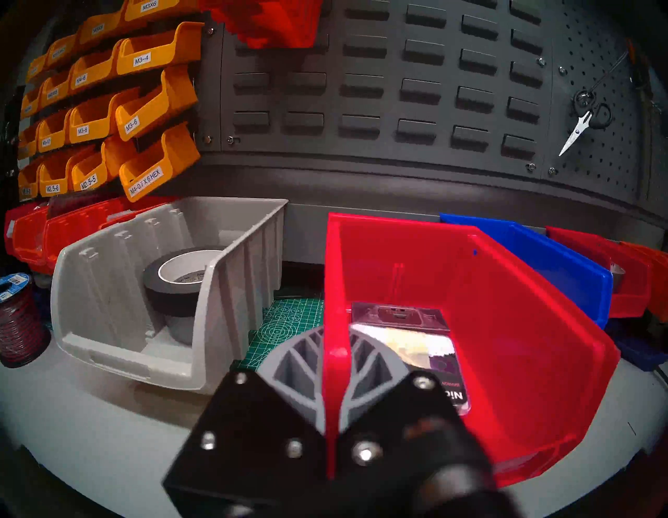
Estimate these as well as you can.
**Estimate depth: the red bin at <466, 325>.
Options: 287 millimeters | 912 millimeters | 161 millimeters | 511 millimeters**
161 millimeters

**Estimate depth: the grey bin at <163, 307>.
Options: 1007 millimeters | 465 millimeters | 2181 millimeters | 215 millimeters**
215 millimeters

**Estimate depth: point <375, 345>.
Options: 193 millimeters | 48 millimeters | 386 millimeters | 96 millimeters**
96 millimeters

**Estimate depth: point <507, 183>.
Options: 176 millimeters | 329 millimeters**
329 millimeters

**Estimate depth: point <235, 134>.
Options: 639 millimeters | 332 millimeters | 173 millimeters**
332 millimeters

